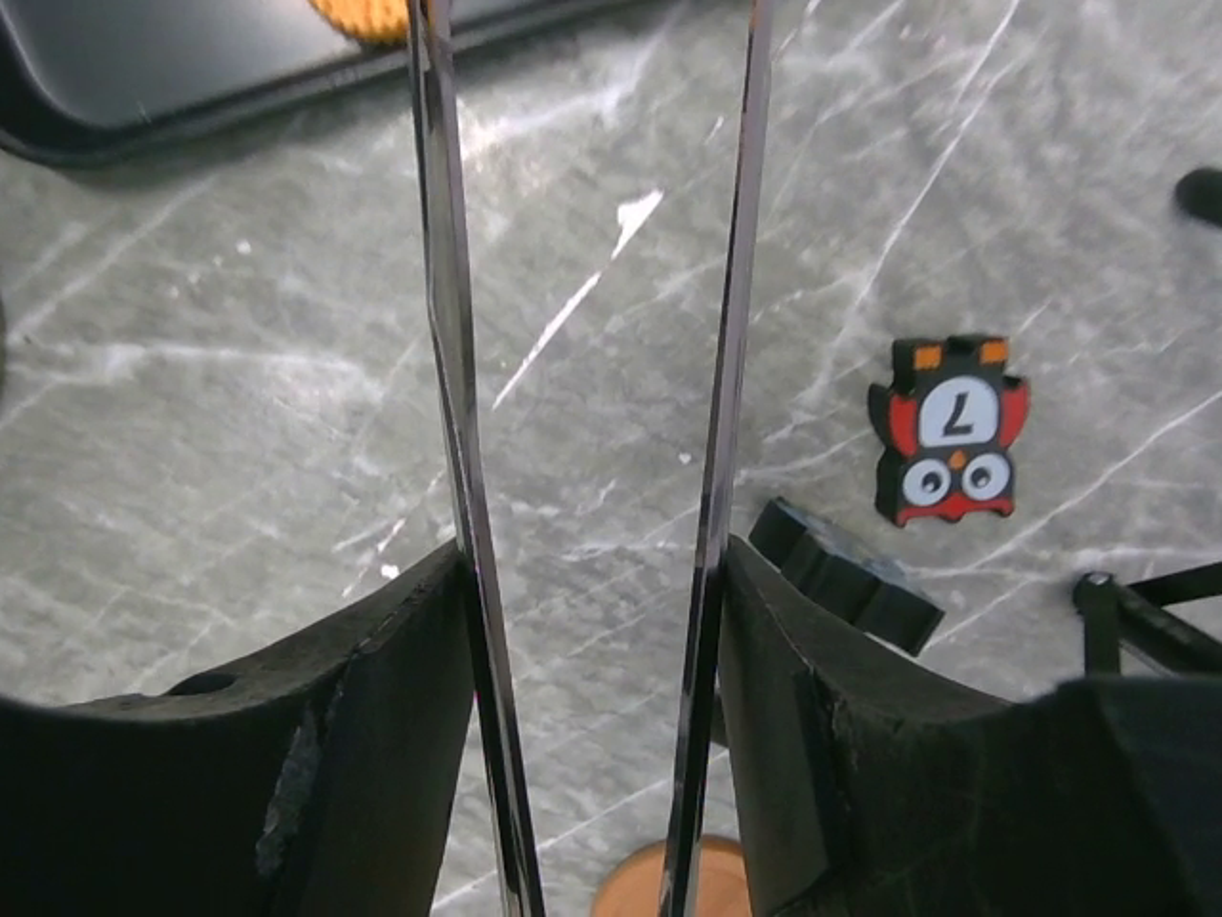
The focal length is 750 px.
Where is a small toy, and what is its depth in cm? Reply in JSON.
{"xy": [948, 421], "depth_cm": 27.5}
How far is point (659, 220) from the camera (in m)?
0.267
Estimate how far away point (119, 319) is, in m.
0.261
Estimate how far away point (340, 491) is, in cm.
28.2
